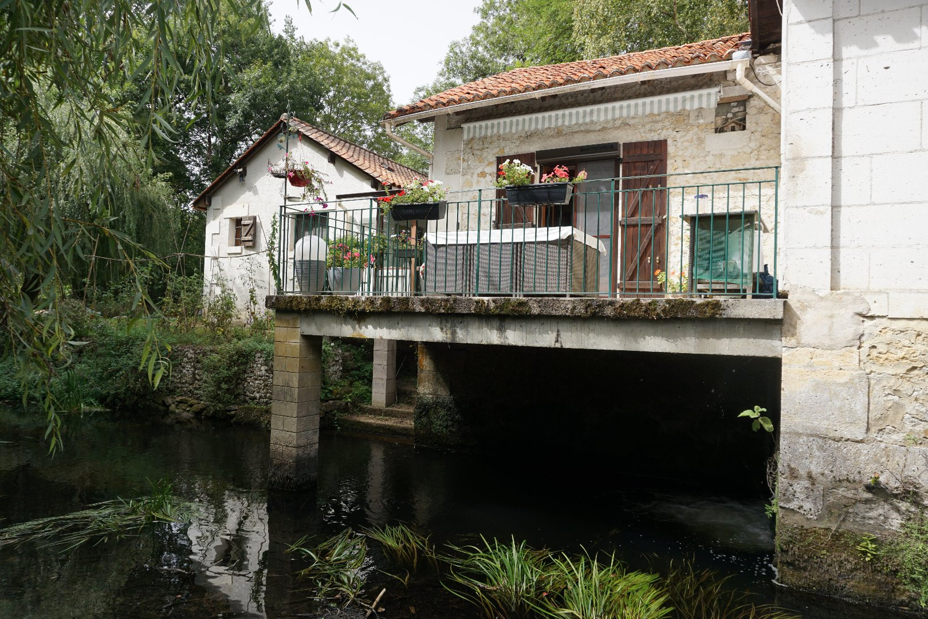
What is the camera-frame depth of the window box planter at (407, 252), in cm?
726.8
